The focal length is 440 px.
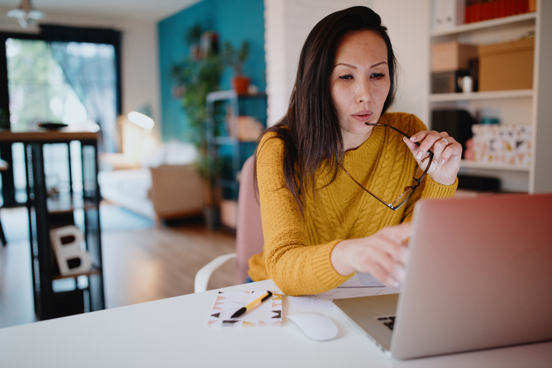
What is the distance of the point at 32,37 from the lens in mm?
6301

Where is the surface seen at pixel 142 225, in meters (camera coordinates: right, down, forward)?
(-1.54, 0.49, 5.08)

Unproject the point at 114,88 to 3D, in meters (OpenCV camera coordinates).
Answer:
(-2.58, -1.53, 7.02)

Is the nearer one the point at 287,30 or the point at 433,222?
the point at 433,222

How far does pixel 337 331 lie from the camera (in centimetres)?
72

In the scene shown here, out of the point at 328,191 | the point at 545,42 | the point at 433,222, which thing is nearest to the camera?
the point at 433,222

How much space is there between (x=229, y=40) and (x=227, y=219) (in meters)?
2.20

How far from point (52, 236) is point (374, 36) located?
1.93 meters

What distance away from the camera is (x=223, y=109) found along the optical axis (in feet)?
17.3

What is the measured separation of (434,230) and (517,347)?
30 centimetres

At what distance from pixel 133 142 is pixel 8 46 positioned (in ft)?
7.09

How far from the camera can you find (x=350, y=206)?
48.3 inches

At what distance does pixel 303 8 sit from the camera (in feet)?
9.93

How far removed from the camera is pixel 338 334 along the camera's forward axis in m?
0.73

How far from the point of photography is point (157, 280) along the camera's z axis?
3.23 meters

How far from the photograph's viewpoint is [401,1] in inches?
110

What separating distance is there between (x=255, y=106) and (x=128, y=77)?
3.31m

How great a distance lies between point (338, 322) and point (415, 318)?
0.21 meters

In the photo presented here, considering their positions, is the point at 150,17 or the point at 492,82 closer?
the point at 492,82

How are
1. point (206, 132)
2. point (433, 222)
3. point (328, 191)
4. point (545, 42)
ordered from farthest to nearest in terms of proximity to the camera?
1. point (206, 132)
2. point (545, 42)
3. point (328, 191)
4. point (433, 222)

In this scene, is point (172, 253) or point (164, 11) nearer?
point (172, 253)

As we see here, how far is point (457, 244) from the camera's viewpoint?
22.0 inches

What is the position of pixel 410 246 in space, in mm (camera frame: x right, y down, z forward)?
(167, 77, 543)
